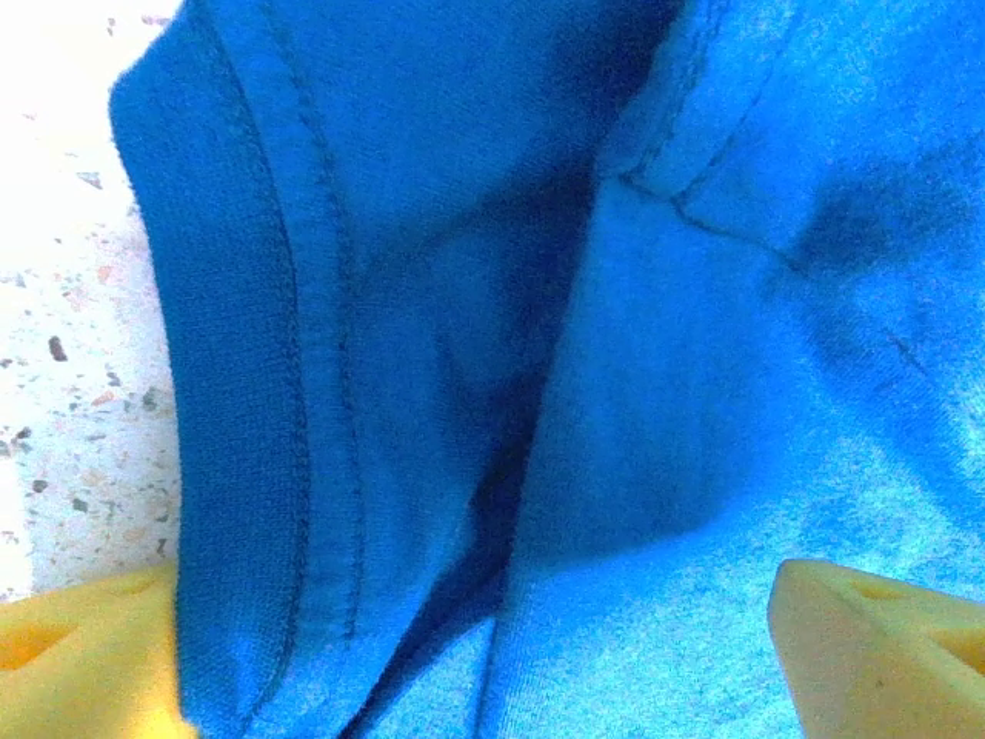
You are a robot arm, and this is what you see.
- Determine the left-right offset of the blue cloth seen at (542,288) from the fingertips. I need it in meters.
- 0.006 m to the right
- wrist view, how much up or down to line the jaws with the blue cloth seen at (542,288)?
A) 0.042 m up
B) 0.042 m down
- A
- how much further does the gripper need to advance to be level with the blue cloth seen at (542,288)
I need it in meters.
- 0.019 m
